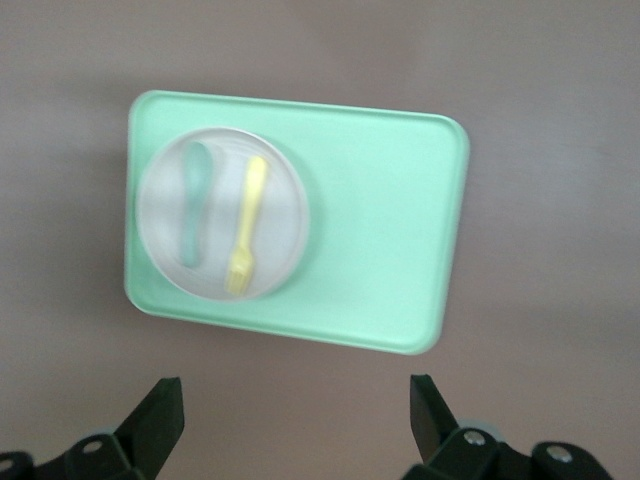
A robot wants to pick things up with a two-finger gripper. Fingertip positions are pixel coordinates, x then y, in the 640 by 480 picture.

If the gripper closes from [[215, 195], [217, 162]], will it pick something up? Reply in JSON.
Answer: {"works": false, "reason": "misses"}

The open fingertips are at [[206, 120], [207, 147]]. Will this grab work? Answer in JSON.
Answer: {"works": true}

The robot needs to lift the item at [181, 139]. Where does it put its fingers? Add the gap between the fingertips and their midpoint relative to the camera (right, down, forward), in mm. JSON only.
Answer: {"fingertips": [[216, 118], [217, 148]], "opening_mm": 33, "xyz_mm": [-119, -122, 436]}

